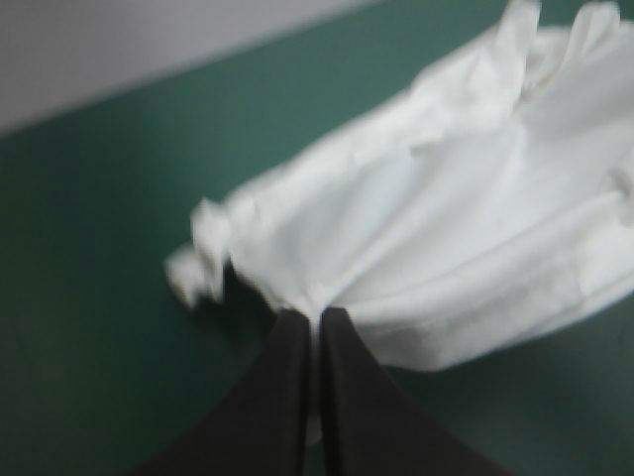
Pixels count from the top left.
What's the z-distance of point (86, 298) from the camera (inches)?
19.3 inches
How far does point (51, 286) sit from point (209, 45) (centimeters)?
37.6 centimeters
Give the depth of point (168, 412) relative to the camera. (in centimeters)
43.7 centimeters
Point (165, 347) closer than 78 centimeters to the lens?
yep
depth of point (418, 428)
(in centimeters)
6.9 centimeters
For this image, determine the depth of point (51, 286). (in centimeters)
49.9 centimeters
